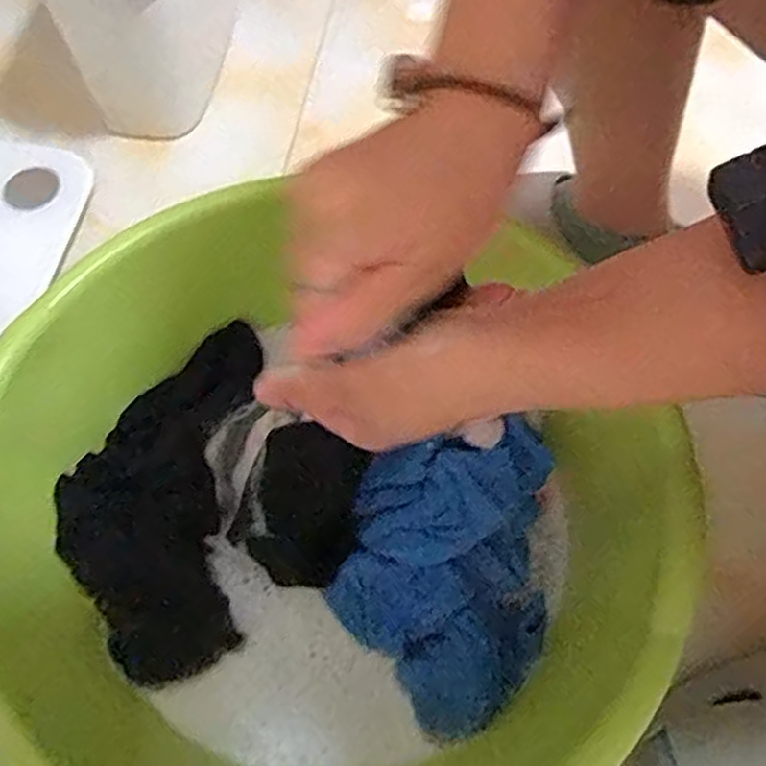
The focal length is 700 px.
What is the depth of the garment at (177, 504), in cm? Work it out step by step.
Opposite edges: (113, 661), (360, 450)
Physical size: about 25.1 cm
Apparent size = sqrt((360 - 113)^2 + (661 - 450)^2) = 325 px
Depth = focal length * physical size / apparent size = 700 * 25.1 / 325 = 54.1 cm
